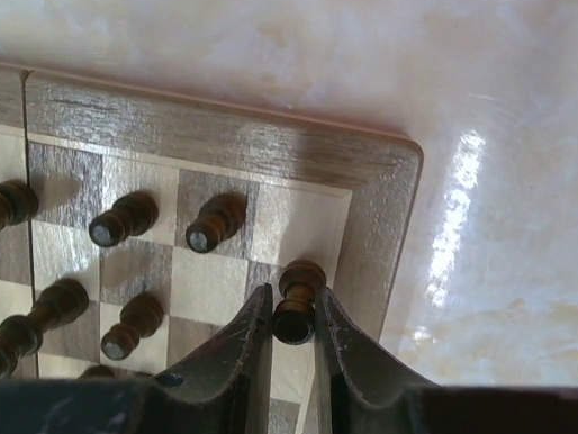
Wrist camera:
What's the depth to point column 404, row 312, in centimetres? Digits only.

19.3

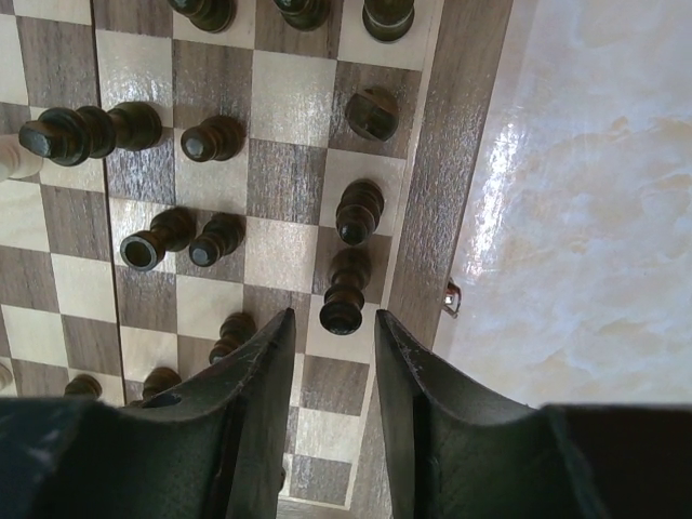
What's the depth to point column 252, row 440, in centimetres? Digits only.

7.4

